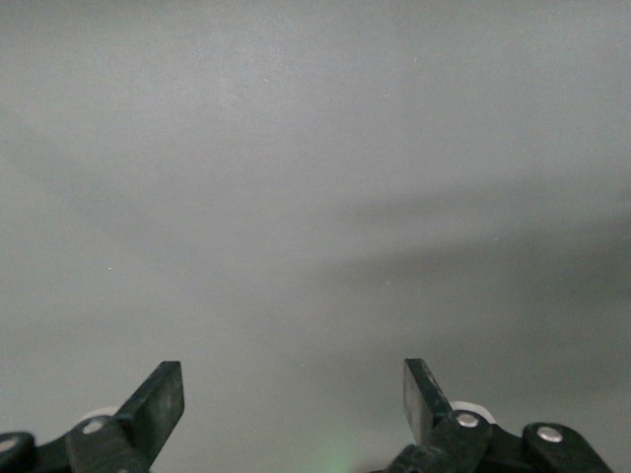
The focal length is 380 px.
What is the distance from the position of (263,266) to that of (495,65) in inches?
15.22

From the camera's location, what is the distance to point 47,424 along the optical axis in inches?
24.36

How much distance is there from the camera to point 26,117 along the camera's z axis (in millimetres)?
480

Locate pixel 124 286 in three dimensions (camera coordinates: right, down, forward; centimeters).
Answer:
(-27.8, 6.5, 54.5)

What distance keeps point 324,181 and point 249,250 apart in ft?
0.459

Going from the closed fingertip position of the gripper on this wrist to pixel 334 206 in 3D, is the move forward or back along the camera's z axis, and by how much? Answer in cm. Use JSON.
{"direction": "forward", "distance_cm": 34.3}

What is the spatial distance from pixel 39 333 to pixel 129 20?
0.463 metres

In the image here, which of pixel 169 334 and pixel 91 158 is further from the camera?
pixel 169 334

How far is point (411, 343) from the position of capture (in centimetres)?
56.5

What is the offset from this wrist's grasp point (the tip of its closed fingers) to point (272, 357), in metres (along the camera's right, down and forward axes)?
(-0.059, 0.114, 0.412)

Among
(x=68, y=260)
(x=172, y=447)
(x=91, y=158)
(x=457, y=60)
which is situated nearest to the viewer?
(x=457, y=60)

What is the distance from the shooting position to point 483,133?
0.476 m

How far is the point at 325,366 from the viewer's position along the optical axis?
57.9 centimetres

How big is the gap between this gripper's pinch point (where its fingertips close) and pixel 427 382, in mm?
61

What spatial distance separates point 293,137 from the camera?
482 mm

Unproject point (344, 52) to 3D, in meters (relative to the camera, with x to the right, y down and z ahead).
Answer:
(0.031, -0.224, 0.452)

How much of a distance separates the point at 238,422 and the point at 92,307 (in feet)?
0.940

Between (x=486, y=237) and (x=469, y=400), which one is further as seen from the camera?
(x=469, y=400)

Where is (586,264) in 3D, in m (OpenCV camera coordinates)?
(0.370, 0.033, 0.524)

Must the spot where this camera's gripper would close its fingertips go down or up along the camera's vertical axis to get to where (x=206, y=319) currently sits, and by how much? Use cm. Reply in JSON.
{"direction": "down", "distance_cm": 5.4}

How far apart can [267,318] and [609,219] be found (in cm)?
48.7

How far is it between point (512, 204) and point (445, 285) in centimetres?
13.9

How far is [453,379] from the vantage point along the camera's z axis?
58.2 centimetres

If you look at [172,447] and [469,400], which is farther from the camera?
[172,447]

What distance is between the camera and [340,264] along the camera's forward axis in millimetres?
531

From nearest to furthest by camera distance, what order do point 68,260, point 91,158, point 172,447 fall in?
point 91,158
point 68,260
point 172,447

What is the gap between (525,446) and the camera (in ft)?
0.323
